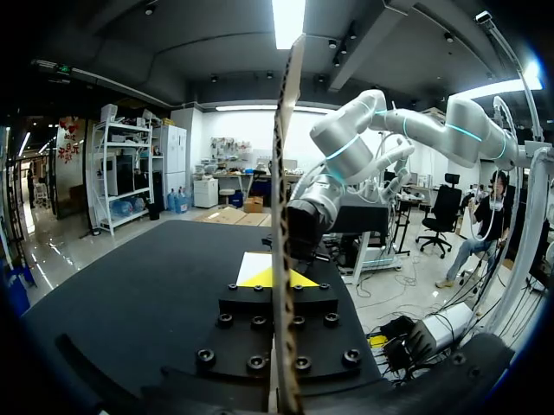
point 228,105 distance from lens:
4432 millimetres
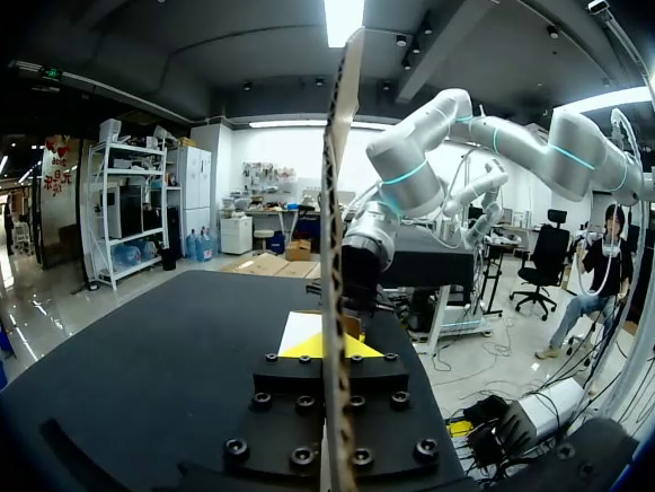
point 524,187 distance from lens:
4606 millimetres
